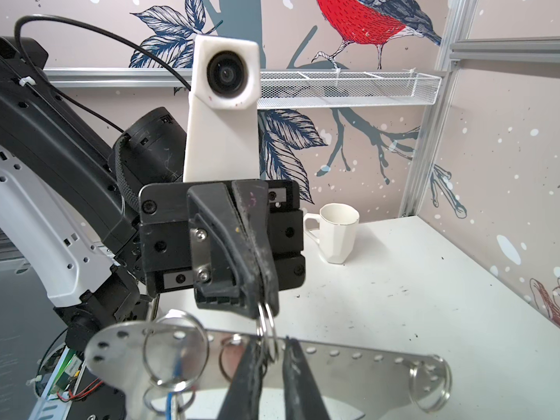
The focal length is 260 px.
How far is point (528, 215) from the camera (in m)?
0.54
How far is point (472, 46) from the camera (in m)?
0.57
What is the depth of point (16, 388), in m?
0.38
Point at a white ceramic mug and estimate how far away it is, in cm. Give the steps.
Pixel: (335, 227)
Endpoints: (323, 256), (334, 203)
Apparent size = sqrt((334 - 323)**2 + (256 - 203)**2) = 54 px
Real size ~ 11.6 cm
Depth = focal length * real size / apparent size = 260 * 11.6 / 54 = 55.9 cm
